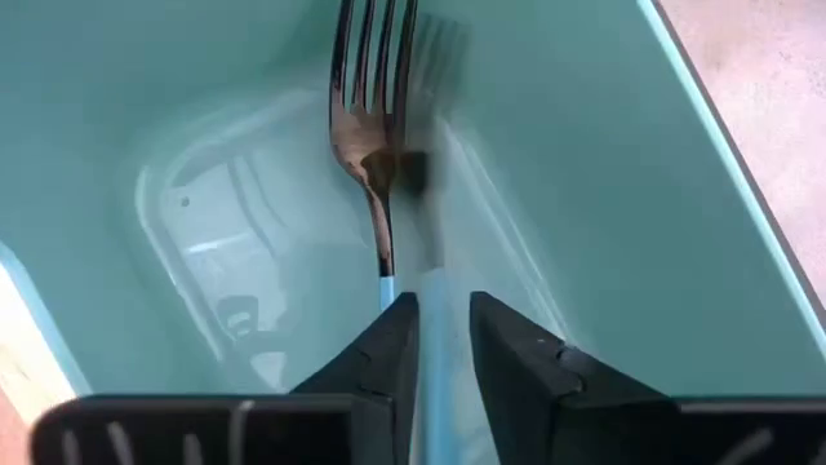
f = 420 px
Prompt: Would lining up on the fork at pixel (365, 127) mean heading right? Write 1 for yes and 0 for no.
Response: 0

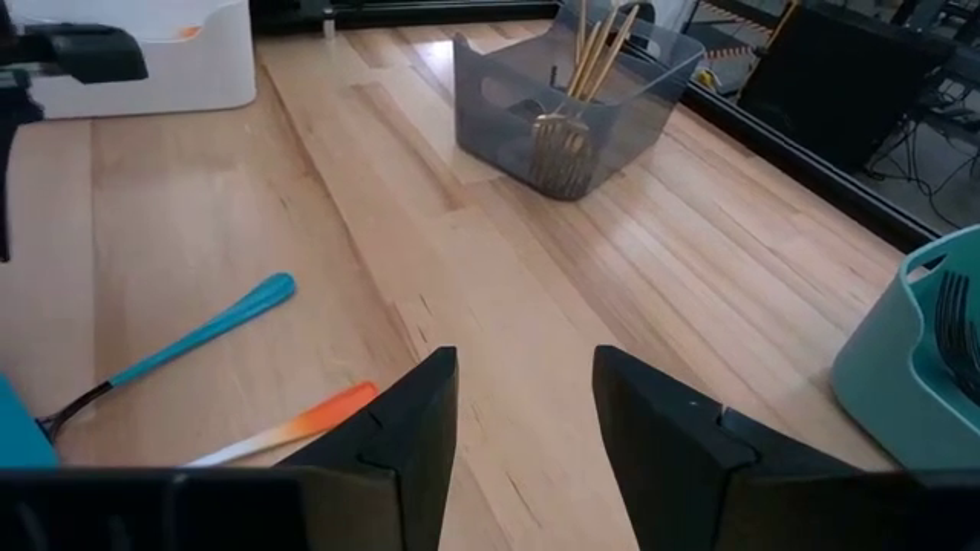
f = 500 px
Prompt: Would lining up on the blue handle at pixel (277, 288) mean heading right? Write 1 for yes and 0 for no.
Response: 0

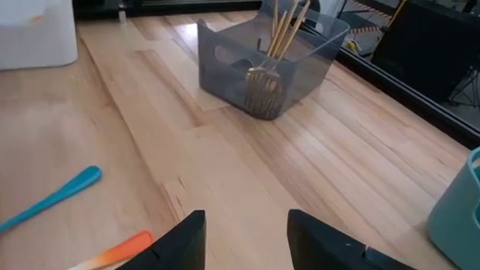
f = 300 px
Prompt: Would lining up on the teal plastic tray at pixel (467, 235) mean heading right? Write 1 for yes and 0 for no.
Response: 1

